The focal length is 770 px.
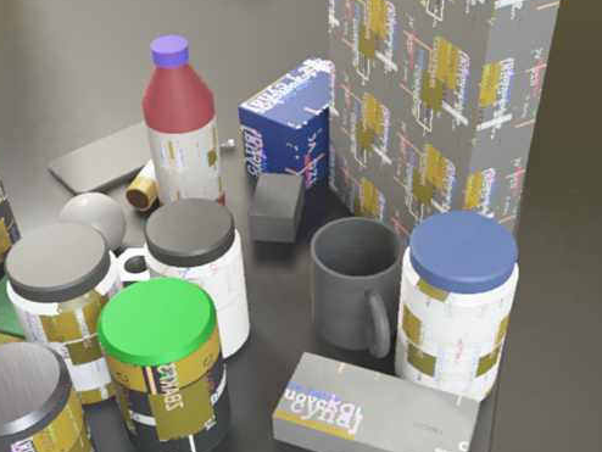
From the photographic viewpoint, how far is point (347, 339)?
59.0 centimetres

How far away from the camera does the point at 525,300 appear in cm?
171.4

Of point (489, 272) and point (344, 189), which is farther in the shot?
point (344, 189)

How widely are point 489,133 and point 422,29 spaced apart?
8.4cm

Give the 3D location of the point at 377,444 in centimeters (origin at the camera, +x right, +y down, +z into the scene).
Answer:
(4.9, 14.2, 49.8)

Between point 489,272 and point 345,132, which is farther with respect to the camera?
point 345,132

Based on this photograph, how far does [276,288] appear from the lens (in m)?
0.650

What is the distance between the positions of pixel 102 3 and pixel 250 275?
1.978 ft

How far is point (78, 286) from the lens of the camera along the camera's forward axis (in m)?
0.494

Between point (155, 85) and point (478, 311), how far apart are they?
1.083ft

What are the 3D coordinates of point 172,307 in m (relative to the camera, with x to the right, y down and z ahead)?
(-0.080, 0.051, 0.484)

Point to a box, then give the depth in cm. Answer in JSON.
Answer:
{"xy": [289, 126], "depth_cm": 70.0}

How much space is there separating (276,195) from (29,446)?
1.116ft

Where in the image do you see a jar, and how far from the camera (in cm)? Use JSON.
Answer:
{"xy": [66, 297], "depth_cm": 49.4}

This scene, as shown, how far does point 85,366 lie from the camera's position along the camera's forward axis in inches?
20.96

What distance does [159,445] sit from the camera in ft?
1.663

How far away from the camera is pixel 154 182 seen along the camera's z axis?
0.733 meters

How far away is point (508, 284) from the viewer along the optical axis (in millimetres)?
486

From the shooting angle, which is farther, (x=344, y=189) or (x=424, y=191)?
(x=344, y=189)
